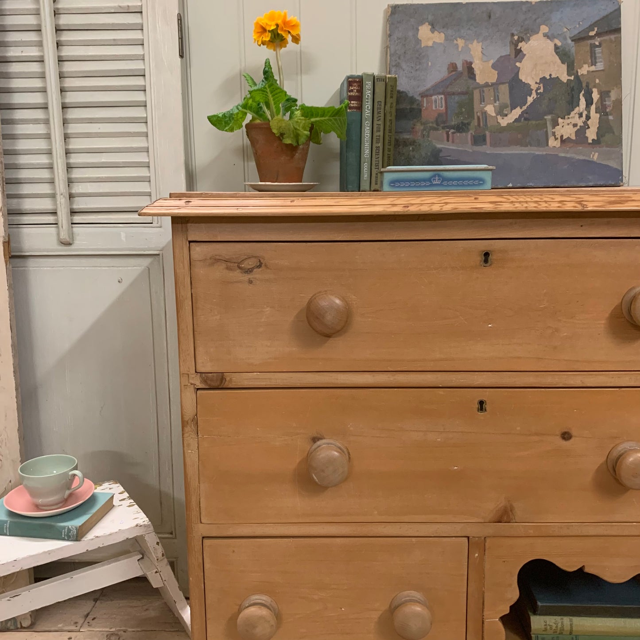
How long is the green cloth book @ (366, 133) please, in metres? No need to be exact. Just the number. 0.2
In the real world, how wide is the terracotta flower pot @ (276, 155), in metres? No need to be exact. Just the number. 0.1
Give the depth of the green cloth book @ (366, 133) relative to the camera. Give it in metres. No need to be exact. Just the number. 1.3
